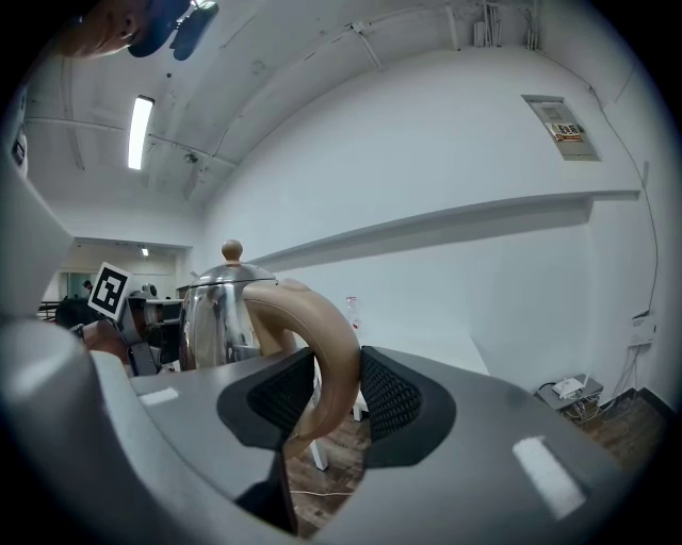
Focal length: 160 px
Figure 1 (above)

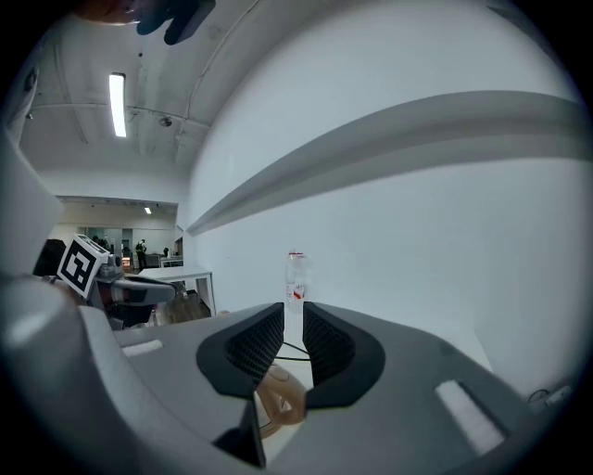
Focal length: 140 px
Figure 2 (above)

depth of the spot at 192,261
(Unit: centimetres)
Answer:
226.2
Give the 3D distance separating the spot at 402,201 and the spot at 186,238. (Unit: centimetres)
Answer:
315.2
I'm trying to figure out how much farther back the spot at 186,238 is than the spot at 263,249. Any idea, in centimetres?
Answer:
143.1
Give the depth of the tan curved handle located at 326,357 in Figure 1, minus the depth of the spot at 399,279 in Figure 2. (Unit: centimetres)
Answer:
-31.7
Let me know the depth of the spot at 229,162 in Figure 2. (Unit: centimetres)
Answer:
88.1
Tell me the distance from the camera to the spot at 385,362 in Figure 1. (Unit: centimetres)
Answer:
8.0
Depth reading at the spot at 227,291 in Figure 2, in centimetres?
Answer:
128.7
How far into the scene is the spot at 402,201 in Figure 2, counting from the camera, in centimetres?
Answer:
40.4
